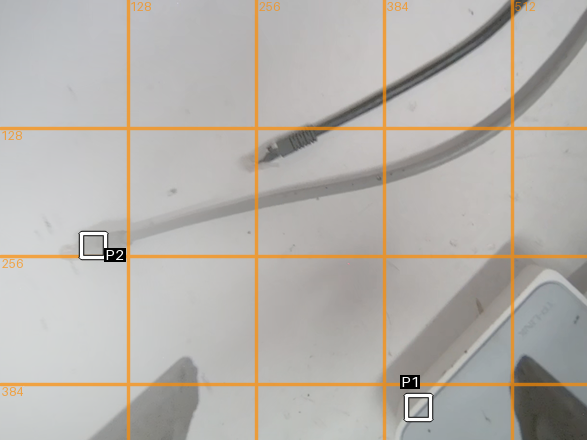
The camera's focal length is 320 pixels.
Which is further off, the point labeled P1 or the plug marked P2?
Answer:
the plug marked P2
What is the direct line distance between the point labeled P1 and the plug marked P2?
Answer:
around 20.8 cm
